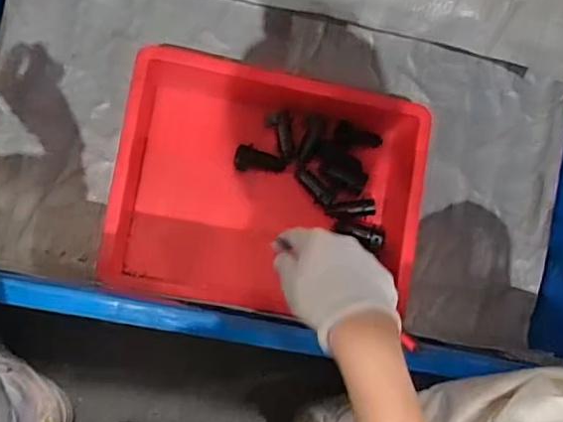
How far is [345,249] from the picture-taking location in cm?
43.2

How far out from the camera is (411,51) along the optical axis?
31.40 inches

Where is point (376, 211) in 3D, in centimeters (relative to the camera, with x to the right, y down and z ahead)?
(12.2, 0.3, 75.3)

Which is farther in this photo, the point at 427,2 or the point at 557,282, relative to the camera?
the point at 557,282

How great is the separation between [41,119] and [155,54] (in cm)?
16.5

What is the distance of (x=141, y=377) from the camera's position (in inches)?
27.55

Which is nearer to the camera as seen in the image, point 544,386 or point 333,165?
point 544,386

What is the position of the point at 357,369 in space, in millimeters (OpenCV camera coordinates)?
(47, 99, 352)

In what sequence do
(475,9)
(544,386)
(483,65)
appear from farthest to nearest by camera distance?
(483,65), (475,9), (544,386)

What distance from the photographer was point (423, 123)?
0.690 meters

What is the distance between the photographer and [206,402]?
69.9 centimetres

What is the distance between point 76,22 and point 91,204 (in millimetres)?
225

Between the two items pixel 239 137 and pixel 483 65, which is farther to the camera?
pixel 483 65

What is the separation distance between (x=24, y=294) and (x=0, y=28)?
1.244 feet

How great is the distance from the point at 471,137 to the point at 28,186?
0.574m

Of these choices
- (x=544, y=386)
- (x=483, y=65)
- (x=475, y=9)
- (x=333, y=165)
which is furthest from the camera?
(x=483, y=65)

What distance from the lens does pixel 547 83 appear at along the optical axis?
31.95 inches

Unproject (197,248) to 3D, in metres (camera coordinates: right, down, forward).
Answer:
(-0.106, 0.048, 0.715)

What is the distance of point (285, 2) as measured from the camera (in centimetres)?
67.3

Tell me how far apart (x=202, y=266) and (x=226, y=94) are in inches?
8.35

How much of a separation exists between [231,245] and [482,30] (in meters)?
0.381

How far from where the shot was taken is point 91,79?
0.720m

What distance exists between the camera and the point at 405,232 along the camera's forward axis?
0.674 metres
